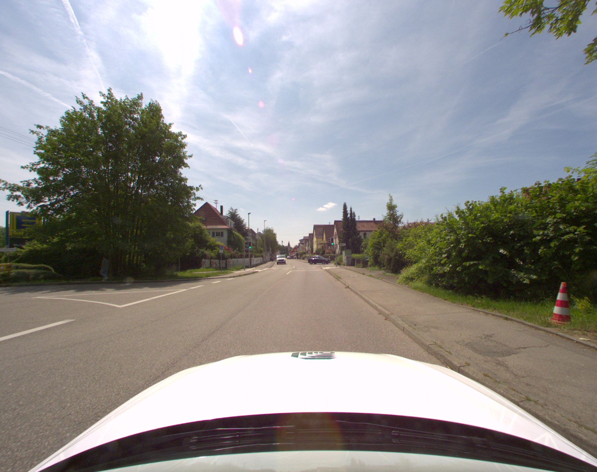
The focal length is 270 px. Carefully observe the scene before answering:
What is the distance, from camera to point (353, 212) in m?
58.4

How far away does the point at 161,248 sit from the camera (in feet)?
79.2

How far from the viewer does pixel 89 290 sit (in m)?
13.0

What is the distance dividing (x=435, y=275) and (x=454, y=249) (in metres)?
2.41

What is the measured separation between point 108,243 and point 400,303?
63.2 feet

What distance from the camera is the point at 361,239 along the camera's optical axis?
69.8 m

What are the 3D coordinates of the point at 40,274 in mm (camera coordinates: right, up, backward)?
(-17929, -2706, -19281)

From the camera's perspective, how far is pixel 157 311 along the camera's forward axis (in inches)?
301

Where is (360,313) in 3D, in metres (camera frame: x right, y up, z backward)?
(1.58, -1.94, -6.55)

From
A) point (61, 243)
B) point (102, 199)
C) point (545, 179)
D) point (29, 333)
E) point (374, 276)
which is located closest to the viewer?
point (29, 333)

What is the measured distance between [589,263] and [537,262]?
36.9 inches

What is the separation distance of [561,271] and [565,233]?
99 centimetres

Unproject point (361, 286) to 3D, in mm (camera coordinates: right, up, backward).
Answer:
(2759, -2157, -11368)

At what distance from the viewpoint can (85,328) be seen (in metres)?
6.02

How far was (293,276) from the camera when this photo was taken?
20206 millimetres

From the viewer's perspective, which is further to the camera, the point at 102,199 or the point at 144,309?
the point at 102,199

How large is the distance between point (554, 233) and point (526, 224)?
74 cm

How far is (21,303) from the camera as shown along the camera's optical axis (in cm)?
976

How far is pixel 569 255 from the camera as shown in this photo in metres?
6.06

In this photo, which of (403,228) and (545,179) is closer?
(545,179)

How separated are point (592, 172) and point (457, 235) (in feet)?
22.1

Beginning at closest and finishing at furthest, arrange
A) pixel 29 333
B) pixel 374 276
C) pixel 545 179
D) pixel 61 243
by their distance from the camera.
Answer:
pixel 29 333 → pixel 545 179 → pixel 374 276 → pixel 61 243

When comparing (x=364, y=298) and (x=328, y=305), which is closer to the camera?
(x=328, y=305)
